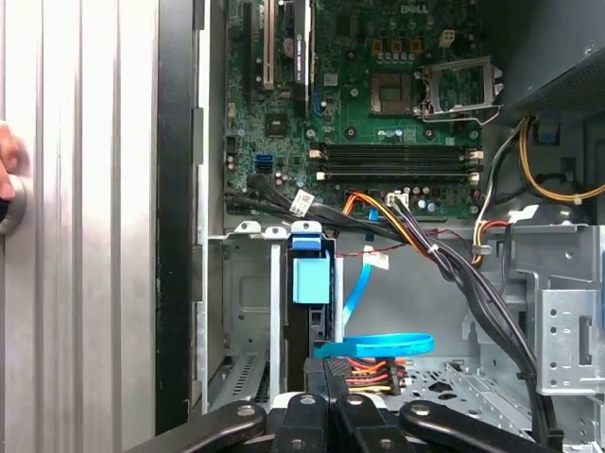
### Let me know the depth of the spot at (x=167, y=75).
About 20.2 cm

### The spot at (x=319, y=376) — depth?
About 14.8 cm

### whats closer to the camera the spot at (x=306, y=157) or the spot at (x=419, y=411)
The spot at (x=419, y=411)

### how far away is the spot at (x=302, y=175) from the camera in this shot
About 35.9 cm

